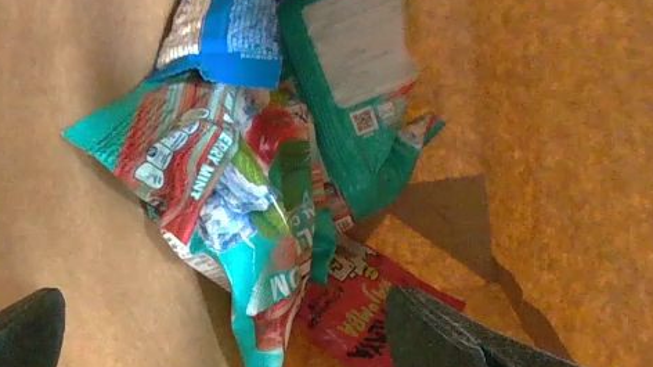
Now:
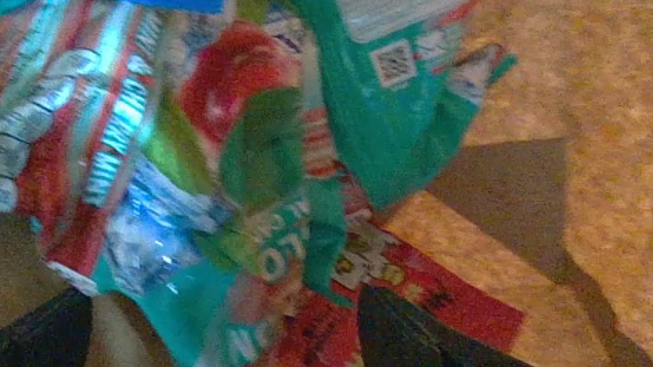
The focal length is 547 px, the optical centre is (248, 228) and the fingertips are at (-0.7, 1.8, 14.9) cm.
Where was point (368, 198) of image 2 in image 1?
[350, 208]
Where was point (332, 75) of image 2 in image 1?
[326, 127]
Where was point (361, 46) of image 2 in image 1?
[344, 110]
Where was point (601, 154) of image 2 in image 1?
[503, 183]
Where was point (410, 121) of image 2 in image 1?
[375, 156]
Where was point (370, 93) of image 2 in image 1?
[349, 138]
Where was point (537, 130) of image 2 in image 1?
[465, 170]
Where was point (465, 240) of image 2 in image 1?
[422, 252]
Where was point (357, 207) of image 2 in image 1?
[343, 214]
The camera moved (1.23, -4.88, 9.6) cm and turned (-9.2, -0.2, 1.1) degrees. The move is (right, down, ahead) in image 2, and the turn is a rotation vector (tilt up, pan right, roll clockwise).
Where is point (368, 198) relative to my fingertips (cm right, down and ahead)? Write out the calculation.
In image 1: (350, 208)
Lens distortion: small
Corrected for the turn = (350, 208) rotated by (9.2, 0.2, -1.1) degrees = (353, 117)
Disparity in y = 117 - 198 = -81 px
Pixels from centre = 117 - 228 = -111 px
Depth = (focal length * move down - pixels from centre * move ahead) / disparity = (547 * (-4.88) - (-111) * 9.6) / (-81) = (-2669.36 - (-1065.6)) / (-81) = -1603.76 / (-81) = 19.8 cm
Right of the camera = (x - centre x) * depth / focal length = (368 - 248) * 19.8 / 547 = 4.3 cm
Down from the camera = (y - centre y) * depth / focal length = (198 - 228) * 19.8 / 547 = -1.1 cm
From the fingertips = (right, down, depth) - fingertips = (4.3, -1.1, 19.8) - (-0.7, 1.8, 14.9) = (5.0, -2.9, 4.9) cm
Between the fingers? no
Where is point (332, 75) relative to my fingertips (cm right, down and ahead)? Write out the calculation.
In image 1: (326, 127)
Lens distortion: small
Corrected for the turn = (326, 127) rotated by (9.2, 0.2, -1.1) degrees = (329, 31)
Disparity in y = 31 - 75 = -44 px
Pixels from centre = 31 - 228 = -197 px
Depth = (focal length * move down - pixels from centre * move ahead) / disparity = (547 * (-4.88) - (-197) * 9.6) / (-44) = (-2669.36 - (-1891.2)) / (-44) = -778.16 / (-44) = 17.7 cm
Right of the camera = (x - centre x) * depth / focal length = (332 - 248) * 17.7 / 547 = 2.7 cm
Down from the camera = (y - centre y) * depth / focal length = (75 - 228) * 17.7 / 547 = -5.0 cm
From the fingertips = (right, down, depth) - fingertips = (2.7, -5.0, 17.7) - (-0.7, 1.8, 14.9) = (3.4, -6.8, 2.8) cm
Between the fingers? no
